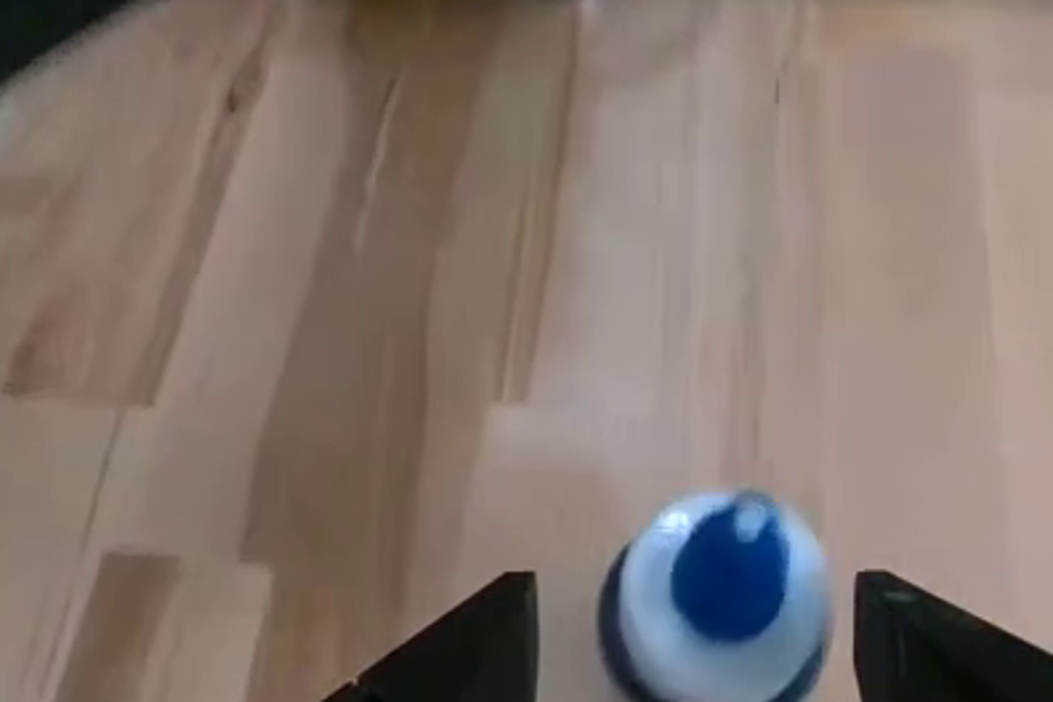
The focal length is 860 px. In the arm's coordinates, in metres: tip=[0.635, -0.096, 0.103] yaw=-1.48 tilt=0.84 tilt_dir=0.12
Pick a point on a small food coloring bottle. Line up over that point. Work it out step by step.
Small food coloring bottle: at (721, 631)
Spot straight below the gripper: (705, 603)
Error right in the image ≈ 0.002 m
Error up in the image ≈ -0.004 m
Image right, in the arm's axes = (cos(yaw), sin(yaw)) = (cos(-1.48), sin(-1.48)) = (0.091, -0.996)
Image up, in the arm's axes = (-sin(yaw), cos(yaw)) = (0.996, 0.091)
Move = error right · image right + error up · image up = 0.002 · (0.091, -0.996) + (-0.004) · (0.996, 0.091) = (-0.004, -0.002) m
Target = tip + move = (0.635, -0.096) + (-0.004, -0.002) = (0.631, -0.098) m
Length of the move = √((-0.004)² + (-0.002)²) = 0.004 m
Already lined up (within 0.02 m)? 0.004 < 0.02, so yes
